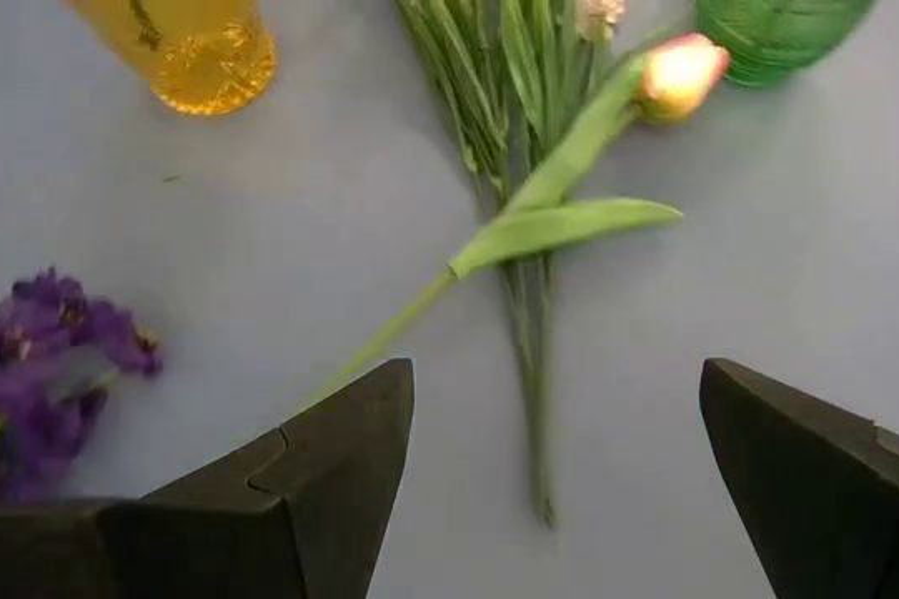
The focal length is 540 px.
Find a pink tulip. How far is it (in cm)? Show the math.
Position in the image: (686, 64)
Edges: (644, 117), (704, 37)
Apparent size = sqrt((704 - 644)^2 + (117 - 37)^2) = 100 px
Physical size ≈ 4.5 cm
Depth = focal length * physical size / apparent size = 540 * 4.5 / 100 = 24.3 cm
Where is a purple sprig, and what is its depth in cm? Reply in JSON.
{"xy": [50, 321], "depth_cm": 18.2}
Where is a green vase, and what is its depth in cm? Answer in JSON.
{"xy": [779, 34], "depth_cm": 22.6}
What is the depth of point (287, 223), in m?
0.247
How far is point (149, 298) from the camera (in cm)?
23.6
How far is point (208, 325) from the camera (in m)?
0.233
